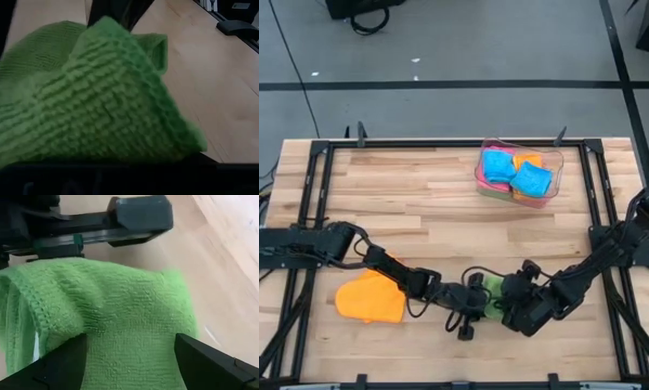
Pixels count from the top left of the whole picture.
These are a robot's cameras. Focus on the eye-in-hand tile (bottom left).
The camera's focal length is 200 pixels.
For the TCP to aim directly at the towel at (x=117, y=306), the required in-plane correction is 1.0 cm left and 1.8 cm up.
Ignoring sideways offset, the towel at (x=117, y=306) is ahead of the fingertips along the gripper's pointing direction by 0.5 cm.
